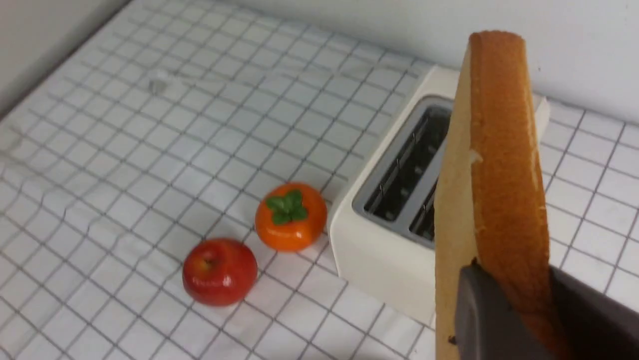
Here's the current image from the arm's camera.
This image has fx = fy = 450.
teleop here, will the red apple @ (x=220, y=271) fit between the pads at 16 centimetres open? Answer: Yes
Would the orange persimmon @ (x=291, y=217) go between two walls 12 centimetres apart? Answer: Yes
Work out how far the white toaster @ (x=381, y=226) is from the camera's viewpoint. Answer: 36.9 centimetres
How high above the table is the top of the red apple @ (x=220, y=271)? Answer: 7.3 centimetres
